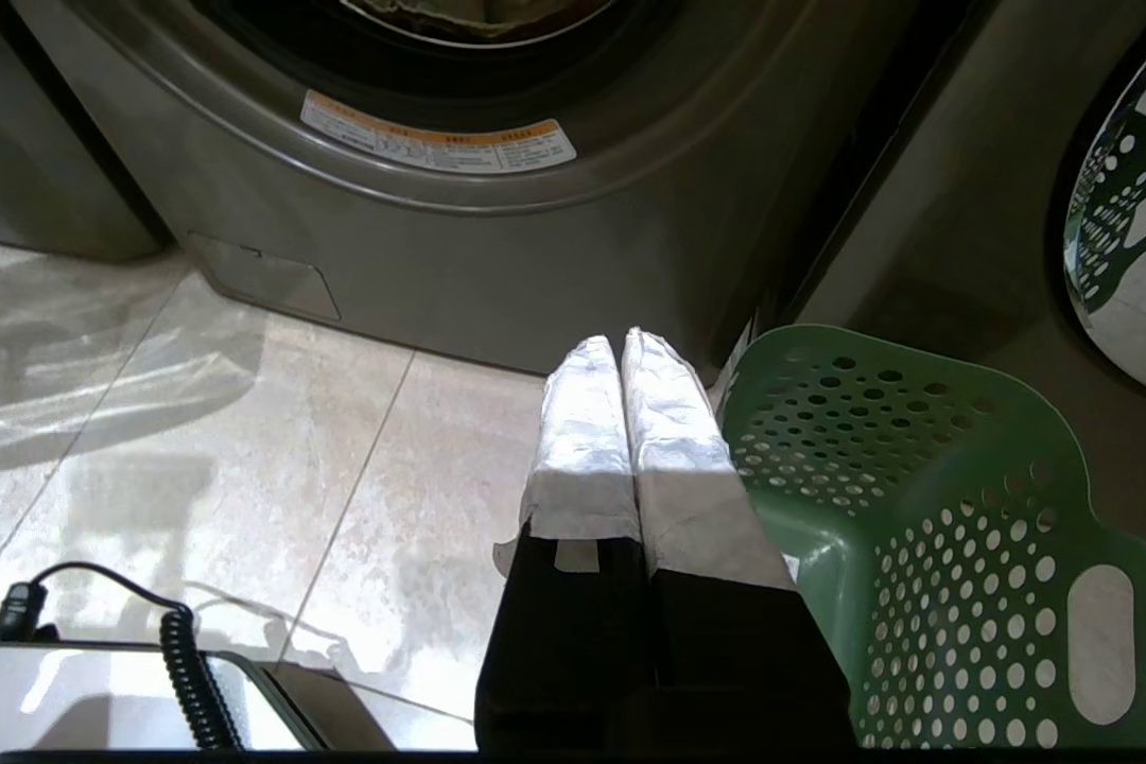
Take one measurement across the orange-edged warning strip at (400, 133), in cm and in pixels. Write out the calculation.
True size ≈ 24.7 cm
Opposite edges: (303, 121), (576, 155)
Size in the image = √((576 − 303)² + (155 − 121)²) = 275 px
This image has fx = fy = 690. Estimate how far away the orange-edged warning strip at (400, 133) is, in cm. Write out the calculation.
Depth = focal length × true size / size in the image = 690 × 24.7 / 275 = 62.0 cm
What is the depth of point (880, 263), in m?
0.56
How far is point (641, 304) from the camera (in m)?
0.68
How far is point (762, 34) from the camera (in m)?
0.43
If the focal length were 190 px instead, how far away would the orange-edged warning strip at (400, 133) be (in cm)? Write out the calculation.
Depth = focal length × true size / size in the image = 190 × 24.7 / 275 = 17.1 cm
